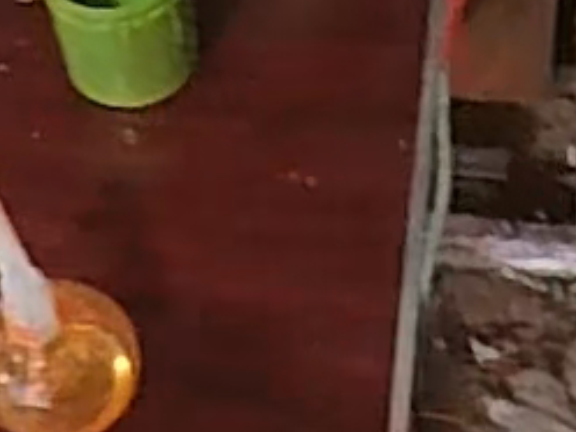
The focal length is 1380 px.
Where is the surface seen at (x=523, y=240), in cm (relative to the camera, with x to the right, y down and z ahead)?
(25.5, 2.6, 150.6)

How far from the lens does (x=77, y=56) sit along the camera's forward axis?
0.855m

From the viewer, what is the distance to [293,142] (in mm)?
870

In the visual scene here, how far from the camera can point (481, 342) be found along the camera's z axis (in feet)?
5.091

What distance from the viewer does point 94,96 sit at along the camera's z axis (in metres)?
0.894

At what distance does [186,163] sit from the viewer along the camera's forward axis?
2.873ft

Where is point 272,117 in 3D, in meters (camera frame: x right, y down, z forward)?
(-0.010, -0.063, 0.879)

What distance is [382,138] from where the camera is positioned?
0.862 m

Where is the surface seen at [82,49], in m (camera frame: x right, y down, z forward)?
(-0.127, -0.103, 0.849)

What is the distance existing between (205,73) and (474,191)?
2.248 ft

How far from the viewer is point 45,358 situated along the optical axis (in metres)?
0.729

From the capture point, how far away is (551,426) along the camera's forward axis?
59.33 inches

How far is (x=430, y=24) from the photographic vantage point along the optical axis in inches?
35.67
